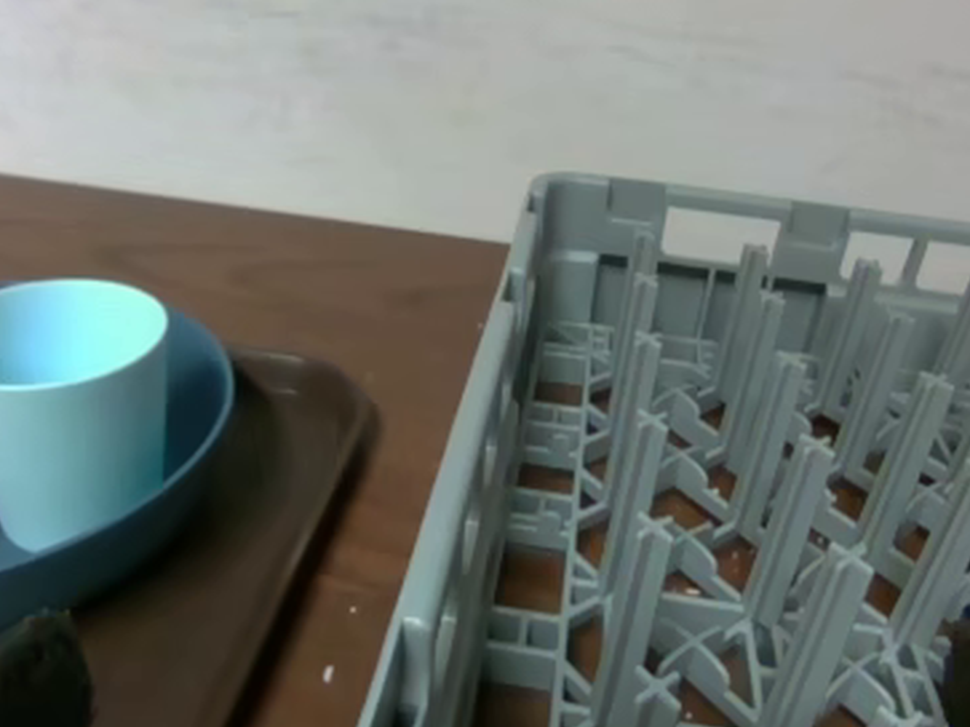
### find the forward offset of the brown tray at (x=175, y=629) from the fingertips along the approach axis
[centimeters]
16.5 cm.

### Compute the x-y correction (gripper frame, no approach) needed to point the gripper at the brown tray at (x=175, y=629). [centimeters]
Left by 11.4 cm / down by 13.8 cm.

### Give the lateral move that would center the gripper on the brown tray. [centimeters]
Left by 11.4 cm.

